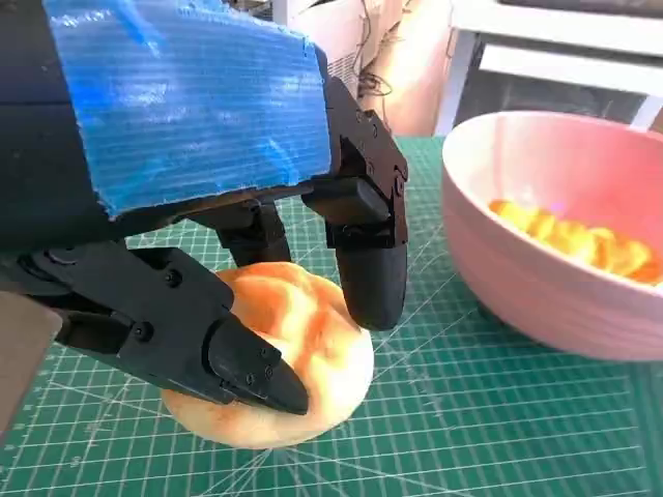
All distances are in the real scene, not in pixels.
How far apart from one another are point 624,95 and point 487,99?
0.34m

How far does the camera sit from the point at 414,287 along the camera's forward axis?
0.940ft

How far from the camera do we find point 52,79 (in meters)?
0.05

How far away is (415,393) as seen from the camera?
0.22m

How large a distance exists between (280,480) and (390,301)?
0.373ft

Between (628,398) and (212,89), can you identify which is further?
(628,398)

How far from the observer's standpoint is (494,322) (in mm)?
267

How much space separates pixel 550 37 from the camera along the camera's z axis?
96.4 centimetres

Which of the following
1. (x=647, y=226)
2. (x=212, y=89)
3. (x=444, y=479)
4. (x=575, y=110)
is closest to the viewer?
(x=212, y=89)

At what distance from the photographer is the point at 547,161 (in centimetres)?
30.5

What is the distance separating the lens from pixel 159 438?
194mm

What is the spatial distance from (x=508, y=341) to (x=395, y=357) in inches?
2.99

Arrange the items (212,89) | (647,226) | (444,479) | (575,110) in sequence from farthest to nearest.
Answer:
(575,110), (647,226), (444,479), (212,89)

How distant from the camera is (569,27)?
948mm

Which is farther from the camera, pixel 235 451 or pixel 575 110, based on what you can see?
pixel 575 110

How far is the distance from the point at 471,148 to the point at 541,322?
4.94 inches

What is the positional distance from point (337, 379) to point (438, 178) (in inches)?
12.80

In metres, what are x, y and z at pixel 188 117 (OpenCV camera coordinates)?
(-0.020, -0.019, 0.058)

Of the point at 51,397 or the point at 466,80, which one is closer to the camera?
the point at 51,397

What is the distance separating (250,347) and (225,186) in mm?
47

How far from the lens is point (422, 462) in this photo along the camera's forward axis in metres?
0.20

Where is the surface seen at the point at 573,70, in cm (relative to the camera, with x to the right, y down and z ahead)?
(60.2, -44.7, 99.5)

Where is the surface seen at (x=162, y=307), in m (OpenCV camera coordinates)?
(-0.033, 0.011, 0.079)
